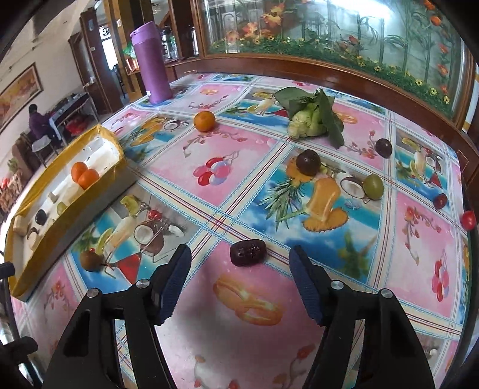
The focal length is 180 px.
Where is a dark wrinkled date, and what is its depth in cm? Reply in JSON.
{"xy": [245, 253], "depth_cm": 12.1}
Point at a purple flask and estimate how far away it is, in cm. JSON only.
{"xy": [150, 68], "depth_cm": 31.4}
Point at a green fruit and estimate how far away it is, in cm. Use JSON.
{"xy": [373, 187], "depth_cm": 14.8}
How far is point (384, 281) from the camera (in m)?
0.106
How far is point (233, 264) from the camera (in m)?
0.133
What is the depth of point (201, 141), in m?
0.239
